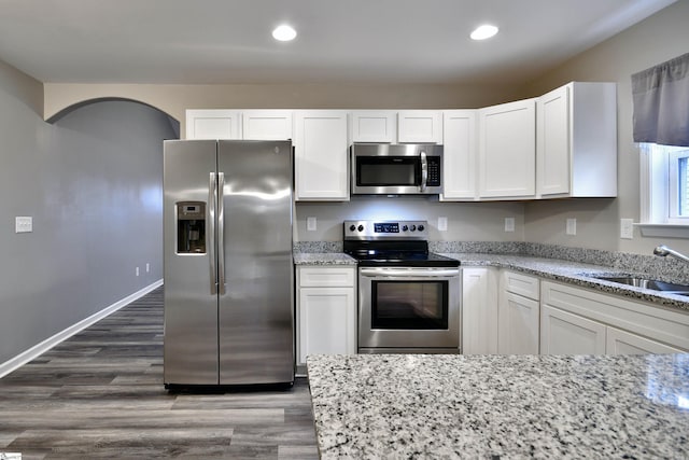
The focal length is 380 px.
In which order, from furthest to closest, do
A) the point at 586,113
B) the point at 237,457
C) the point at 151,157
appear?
the point at 151,157
the point at 586,113
the point at 237,457

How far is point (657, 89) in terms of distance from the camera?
213 centimetres

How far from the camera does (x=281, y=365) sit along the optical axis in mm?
2666

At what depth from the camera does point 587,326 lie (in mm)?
2029

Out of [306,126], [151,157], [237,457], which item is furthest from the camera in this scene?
[151,157]

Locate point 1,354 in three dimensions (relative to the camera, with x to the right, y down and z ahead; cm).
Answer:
(-260, 95, 285)

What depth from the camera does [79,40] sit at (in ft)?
8.34

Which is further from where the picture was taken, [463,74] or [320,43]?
[463,74]

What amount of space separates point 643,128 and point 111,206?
5244 millimetres

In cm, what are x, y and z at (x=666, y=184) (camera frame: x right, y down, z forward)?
(191, -27, 223)

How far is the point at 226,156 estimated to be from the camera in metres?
2.58

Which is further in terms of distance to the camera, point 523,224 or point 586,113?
point 523,224

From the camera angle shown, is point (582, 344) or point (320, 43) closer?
point (582, 344)

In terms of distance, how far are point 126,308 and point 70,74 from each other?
117 inches

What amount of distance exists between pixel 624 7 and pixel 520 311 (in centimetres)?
193

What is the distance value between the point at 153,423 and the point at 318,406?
2.11m

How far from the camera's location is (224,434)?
2.13 meters

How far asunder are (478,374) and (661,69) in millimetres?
2337

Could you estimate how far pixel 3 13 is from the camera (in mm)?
2211

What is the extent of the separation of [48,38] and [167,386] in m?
2.49

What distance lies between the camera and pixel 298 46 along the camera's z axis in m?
2.66

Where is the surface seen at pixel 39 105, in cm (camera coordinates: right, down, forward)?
(-267, -109, 329)

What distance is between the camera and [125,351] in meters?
3.40
